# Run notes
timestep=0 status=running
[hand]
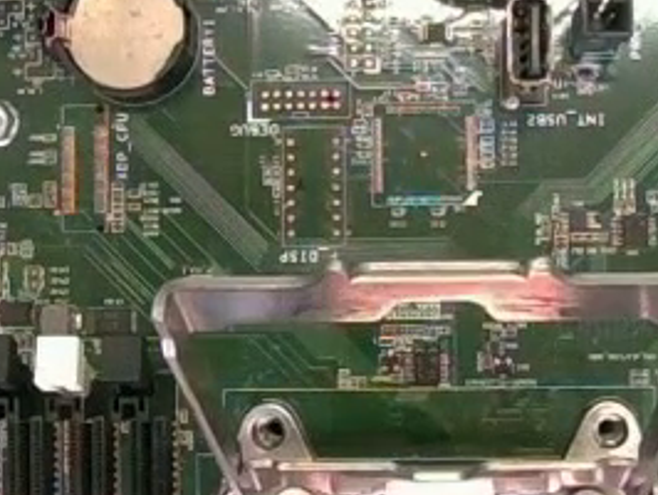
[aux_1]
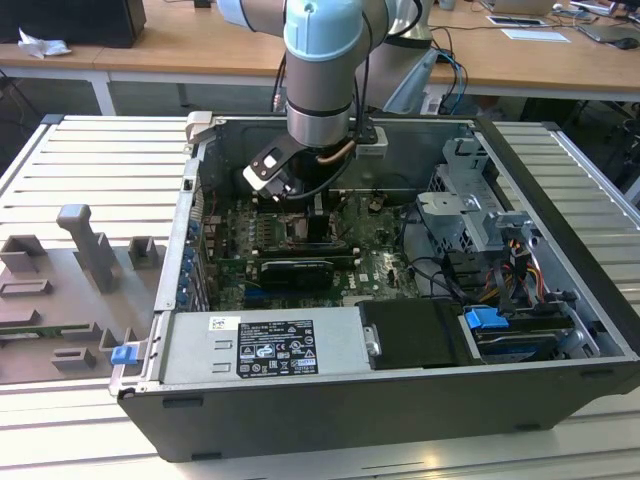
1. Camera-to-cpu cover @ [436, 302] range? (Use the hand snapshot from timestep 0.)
Seen from the camera, the cpu cover @ [436, 302] lies at a depth of 160 mm.
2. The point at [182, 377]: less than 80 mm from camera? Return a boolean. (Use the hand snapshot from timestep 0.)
False
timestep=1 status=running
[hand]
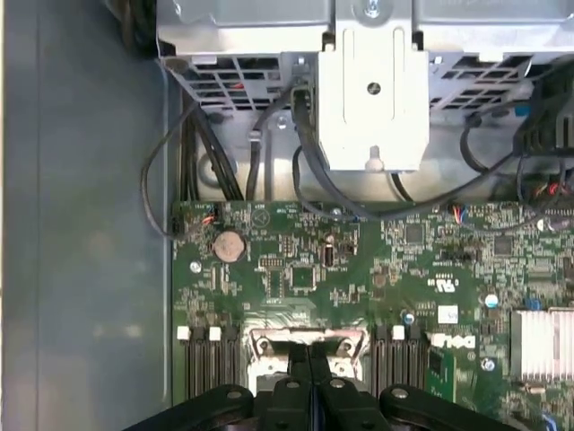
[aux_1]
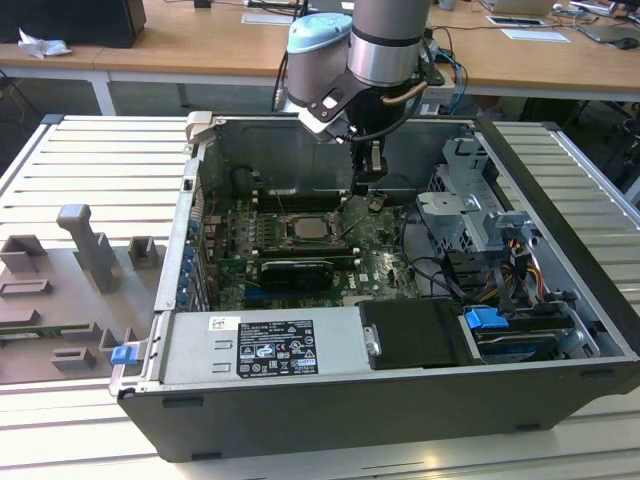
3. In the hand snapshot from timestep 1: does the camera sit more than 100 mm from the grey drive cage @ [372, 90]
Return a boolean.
True
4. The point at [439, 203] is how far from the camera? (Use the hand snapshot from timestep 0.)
In camera coordinates, the point at [439, 203] has a depth of 162 mm.
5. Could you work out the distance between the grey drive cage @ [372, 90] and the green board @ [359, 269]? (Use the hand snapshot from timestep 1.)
distance from the grey drive cage @ [372, 90] to the green board @ [359, 269] is roughly 122 mm
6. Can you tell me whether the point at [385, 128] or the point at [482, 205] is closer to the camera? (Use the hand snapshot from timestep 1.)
In the comparison between the point at [385, 128] and the point at [482, 205], the closer to the camera is the point at [385, 128].
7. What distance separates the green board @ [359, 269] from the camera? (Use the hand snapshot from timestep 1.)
Relative to the camera, the green board @ [359, 269] sits at a depth of 237 mm.
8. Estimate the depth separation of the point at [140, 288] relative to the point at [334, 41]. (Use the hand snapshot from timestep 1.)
How much farther the point at [140, 288] is than the point at [334, 41] from the camera: 41 mm.
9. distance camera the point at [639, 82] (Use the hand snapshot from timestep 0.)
The point at [639, 82] sits 160 mm from the camera.
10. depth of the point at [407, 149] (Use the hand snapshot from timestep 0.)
The range from the camera to the point at [407, 149] is 164 mm.
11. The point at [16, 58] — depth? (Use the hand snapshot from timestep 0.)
The distance from the camera to the point at [16, 58] is 172 mm.
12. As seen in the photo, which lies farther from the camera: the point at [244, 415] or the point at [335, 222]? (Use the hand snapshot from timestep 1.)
Given the point at [244, 415] and the point at [335, 222], the farther one from the lens is the point at [335, 222].
